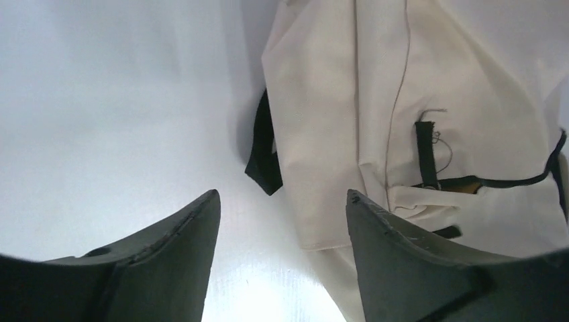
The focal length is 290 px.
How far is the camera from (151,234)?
3.52 inches

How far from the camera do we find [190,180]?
20.5cm

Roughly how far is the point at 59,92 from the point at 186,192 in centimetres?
9.5

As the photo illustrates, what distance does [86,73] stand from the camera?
16.0 centimetres

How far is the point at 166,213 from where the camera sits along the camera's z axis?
0.668 feet

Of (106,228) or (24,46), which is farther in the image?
(106,228)

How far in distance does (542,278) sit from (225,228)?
0.692 feet

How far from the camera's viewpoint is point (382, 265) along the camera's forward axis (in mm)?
94

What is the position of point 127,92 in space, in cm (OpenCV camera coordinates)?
(-9.5, -4.2, 17.2)

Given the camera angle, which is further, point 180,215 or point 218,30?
point 218,30

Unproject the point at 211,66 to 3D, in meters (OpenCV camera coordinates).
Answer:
(-0.050, -0.063, 0.191)

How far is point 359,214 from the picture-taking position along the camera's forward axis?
12.1 centimetres

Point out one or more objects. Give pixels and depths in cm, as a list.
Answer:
- bag (375, 100): 18.0 cm

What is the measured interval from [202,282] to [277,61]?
0.125 m

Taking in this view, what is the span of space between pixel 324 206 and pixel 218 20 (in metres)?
0.142

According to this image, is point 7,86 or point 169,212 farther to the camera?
point 169,212

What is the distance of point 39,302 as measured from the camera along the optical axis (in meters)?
0.045

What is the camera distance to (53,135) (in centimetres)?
16.1
